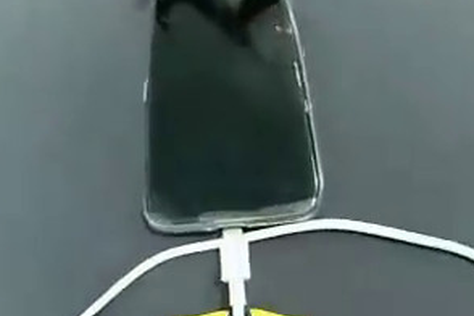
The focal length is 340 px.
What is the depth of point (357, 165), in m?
0.14
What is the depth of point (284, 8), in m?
0.16
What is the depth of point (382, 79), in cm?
14.5
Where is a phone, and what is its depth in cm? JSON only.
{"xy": [231, 128], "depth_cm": 14.6}
